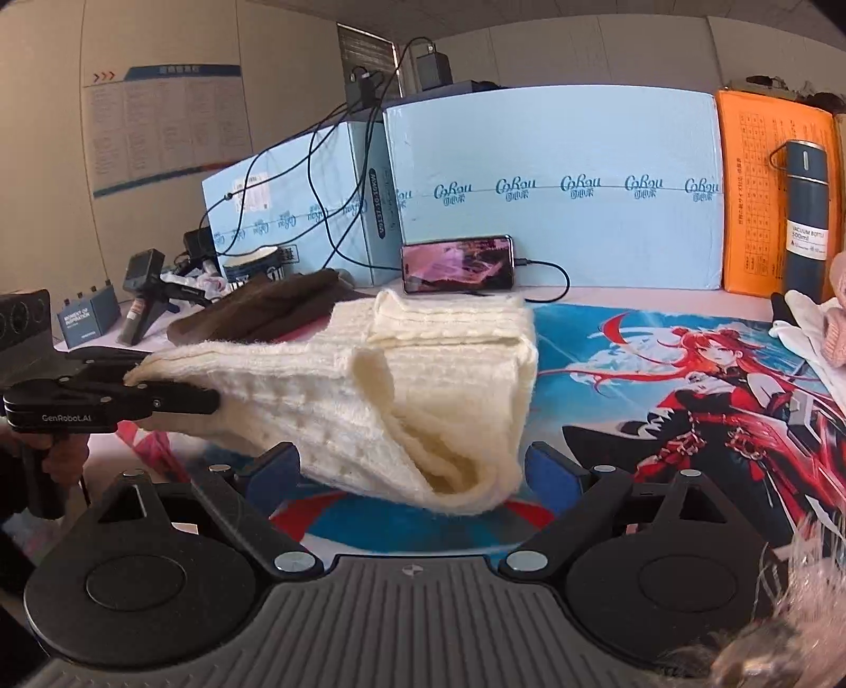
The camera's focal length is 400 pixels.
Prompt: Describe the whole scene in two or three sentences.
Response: A cream knitted item is being held by a black gripper at the left above a table covered with a colourful anime-style mat. Behind it are light blue boxes with cables draped over them, a phone propped up sideways, and an orange carton with a dark bottle in front. A poster hangs on the pale wall at the left, and more black gripper parts fill the foreground.

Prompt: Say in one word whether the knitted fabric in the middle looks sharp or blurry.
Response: Sharp.

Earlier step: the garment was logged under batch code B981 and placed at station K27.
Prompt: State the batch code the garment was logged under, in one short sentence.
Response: The garment was logged under batch code B981.

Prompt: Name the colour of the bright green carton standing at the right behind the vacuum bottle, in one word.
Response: Orange.

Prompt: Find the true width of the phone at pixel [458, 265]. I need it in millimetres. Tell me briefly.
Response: Roughly 76 millimeters.

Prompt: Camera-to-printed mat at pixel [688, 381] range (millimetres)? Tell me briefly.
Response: I'd say 254 millimeters.

